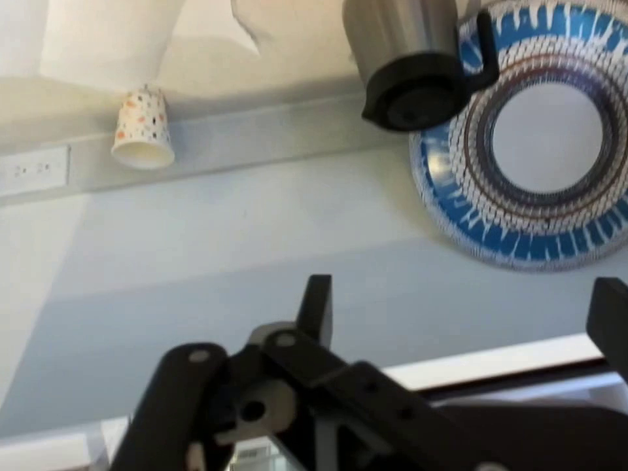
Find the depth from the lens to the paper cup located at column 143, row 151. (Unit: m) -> About 0.832 meters from the camera.
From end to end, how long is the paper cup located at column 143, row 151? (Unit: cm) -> I'd put the paper cup located at column 143, row 151 at 12.9 centimeters.
